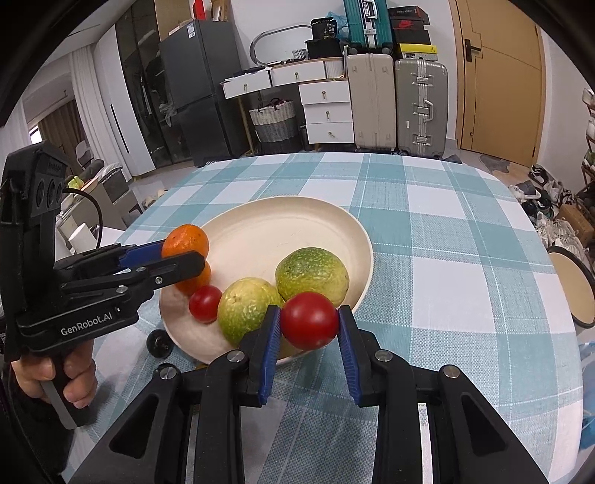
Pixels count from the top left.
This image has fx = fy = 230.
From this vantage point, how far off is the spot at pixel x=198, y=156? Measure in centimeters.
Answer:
It's 202.9 cm away.
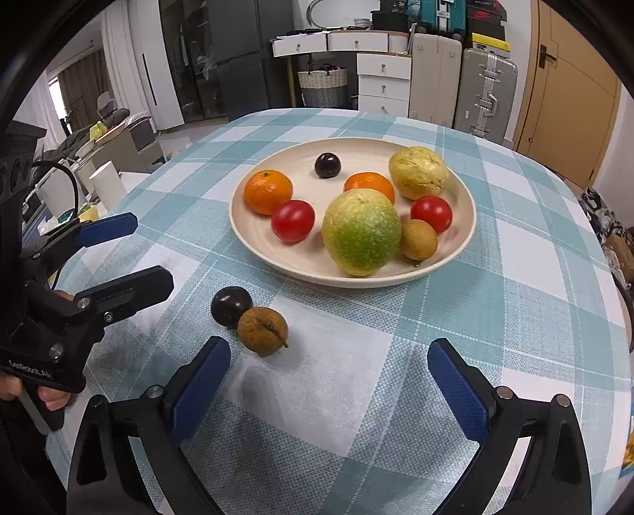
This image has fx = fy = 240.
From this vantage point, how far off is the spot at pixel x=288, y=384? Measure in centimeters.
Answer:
It's 12.8 cm away.
